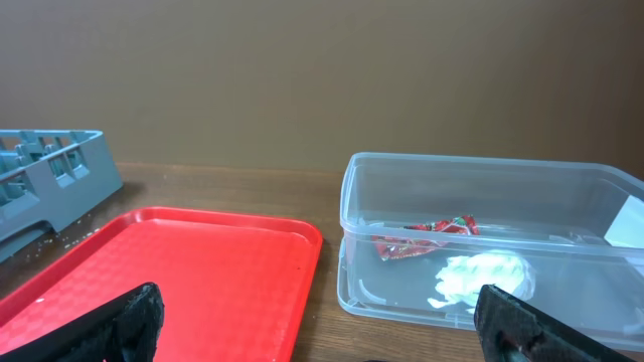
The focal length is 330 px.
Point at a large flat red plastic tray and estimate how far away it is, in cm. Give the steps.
Location: (172, 272)
Edges: (32, 277), (309, 292)
Span in the image = √((309 - 32)² + (292 - 277)²) = 277 px
Real span ≈ 30.8 cm
Distance from the camera = focal length · real span / span in the image = 330 · 30.8 / 277 = 36.7 cm
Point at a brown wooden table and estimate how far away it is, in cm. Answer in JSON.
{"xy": [222, 181], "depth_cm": 60.4}
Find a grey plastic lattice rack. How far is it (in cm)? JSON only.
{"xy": [50, 173], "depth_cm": 45.2}
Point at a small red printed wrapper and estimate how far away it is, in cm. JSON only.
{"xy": [423, 238], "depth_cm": 27.1}
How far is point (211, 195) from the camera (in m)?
0.556
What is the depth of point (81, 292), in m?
0.354
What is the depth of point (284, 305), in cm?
33.5
